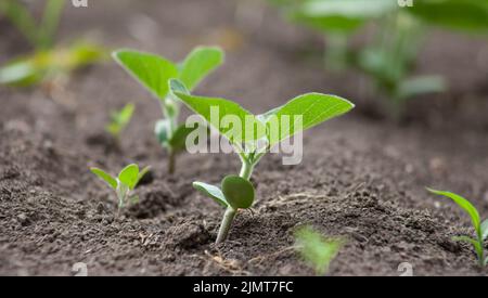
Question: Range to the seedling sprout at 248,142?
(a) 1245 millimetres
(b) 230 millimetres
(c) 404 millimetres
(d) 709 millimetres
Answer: c

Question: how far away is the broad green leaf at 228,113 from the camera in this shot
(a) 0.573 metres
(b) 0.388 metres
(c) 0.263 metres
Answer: b

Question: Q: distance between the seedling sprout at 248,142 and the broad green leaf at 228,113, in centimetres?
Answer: 2.3 centimetres

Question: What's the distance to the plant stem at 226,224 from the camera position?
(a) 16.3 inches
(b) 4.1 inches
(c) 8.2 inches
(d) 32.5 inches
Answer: a

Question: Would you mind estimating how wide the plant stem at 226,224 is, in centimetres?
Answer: 0.5 centimetres

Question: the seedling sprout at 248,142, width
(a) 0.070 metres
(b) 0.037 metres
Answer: a

